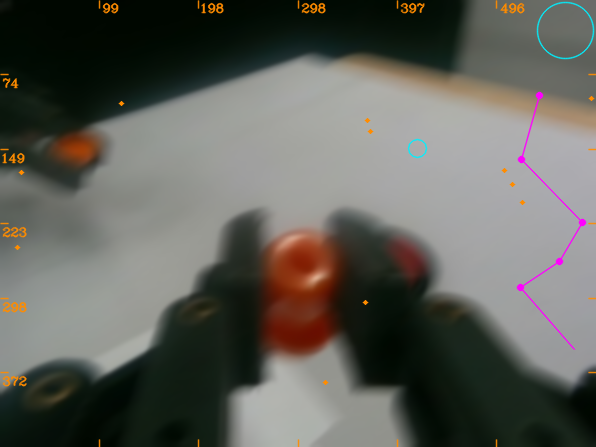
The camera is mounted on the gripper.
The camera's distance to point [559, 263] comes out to 9.9 in.
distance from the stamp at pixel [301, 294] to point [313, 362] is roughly 5.5 in
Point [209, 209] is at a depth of 12.6 in.
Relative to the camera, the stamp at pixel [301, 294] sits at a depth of 3.1 in.
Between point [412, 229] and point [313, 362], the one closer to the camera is point [313, 362].
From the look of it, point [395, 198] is 12.4 in from the camera.
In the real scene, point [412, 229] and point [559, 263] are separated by 3.3 in, point to point.
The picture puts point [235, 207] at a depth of 12.6 in.
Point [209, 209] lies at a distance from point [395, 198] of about 5.7 in.
